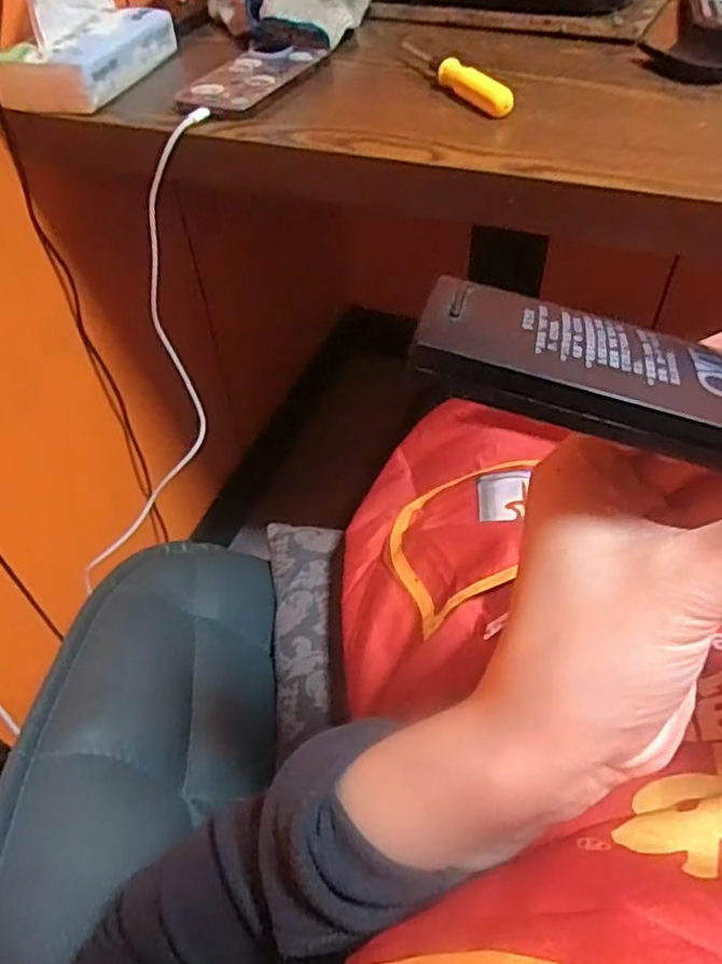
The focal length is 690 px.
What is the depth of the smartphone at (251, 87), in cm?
56.5
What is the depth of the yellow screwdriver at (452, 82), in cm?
54.9
